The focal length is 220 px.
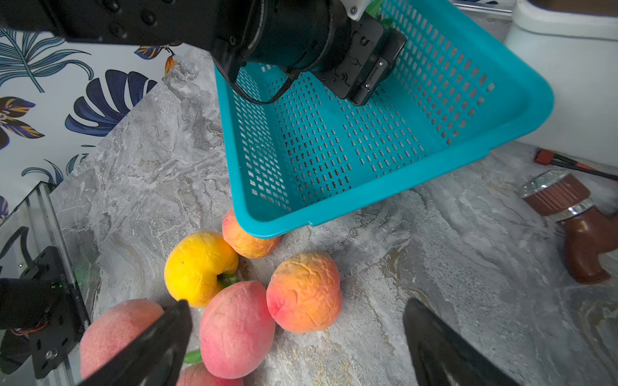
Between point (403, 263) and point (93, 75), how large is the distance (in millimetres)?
700

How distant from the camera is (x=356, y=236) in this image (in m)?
0.258

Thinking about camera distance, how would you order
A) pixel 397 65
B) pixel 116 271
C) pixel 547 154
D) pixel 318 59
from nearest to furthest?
pixel 318 59, pixel 547 154, pixel 397 65, pixel 116 271

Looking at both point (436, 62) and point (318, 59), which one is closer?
point (318, 59)

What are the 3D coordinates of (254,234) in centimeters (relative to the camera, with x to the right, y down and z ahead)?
(-3.7, 3.6, 18.1)

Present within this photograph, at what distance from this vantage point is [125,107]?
0.553 metres

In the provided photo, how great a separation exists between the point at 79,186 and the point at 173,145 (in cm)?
23.6

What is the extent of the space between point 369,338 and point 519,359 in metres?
0.121

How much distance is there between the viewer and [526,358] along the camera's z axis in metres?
0.182

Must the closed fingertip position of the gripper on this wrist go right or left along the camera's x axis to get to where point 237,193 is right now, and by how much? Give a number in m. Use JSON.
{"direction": "left", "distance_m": 0.058}

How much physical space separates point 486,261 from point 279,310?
0.207 m

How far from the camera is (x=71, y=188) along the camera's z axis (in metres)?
0.465

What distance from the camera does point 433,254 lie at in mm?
228

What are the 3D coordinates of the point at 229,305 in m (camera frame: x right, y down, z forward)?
(-0.065, 0.100, 0.198)

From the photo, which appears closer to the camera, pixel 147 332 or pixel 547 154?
pixel 147 332

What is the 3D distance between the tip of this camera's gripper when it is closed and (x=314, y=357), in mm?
172

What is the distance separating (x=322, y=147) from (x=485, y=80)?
7.23 inches

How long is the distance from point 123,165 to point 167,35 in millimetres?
431

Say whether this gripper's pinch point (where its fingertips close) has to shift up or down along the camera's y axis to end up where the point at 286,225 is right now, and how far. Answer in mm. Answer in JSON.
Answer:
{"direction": "up", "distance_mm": 23}

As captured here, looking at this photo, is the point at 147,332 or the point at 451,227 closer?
the point at 147,332

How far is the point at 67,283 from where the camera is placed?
1.178 feet

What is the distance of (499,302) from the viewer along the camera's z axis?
200 mm

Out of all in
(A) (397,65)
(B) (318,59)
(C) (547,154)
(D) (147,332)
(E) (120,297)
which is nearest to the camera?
(D) (147,332)

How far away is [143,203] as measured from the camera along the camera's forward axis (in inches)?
15.12

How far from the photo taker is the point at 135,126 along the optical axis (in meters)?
0.483

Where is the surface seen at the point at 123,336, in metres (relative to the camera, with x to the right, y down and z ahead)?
(-0.184, 0.144, 0.226)

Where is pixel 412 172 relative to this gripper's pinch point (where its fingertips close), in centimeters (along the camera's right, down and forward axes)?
(8.4, -6.2, 6.7)
